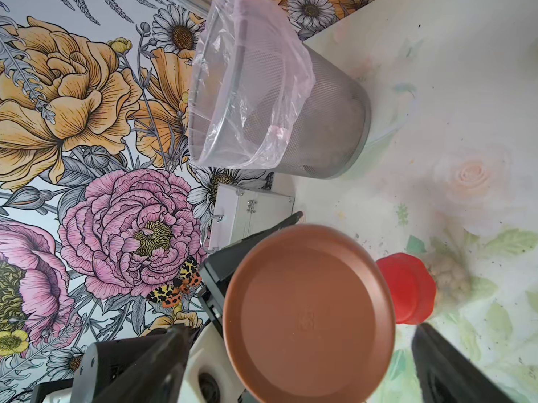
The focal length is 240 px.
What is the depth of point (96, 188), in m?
0.582
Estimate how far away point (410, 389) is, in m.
0.359
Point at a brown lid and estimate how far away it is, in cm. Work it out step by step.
Position in the image: (309, 315)
Edge pixels: (223, 313), (394, 313)
Size in pixels = 394 - 223 = 171 px
True size: about 7.3 cm
Distance from the camera = focal length * true size / size in pixels = 240 * 7.3 / 171 = 10.2 cm
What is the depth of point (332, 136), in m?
0.442
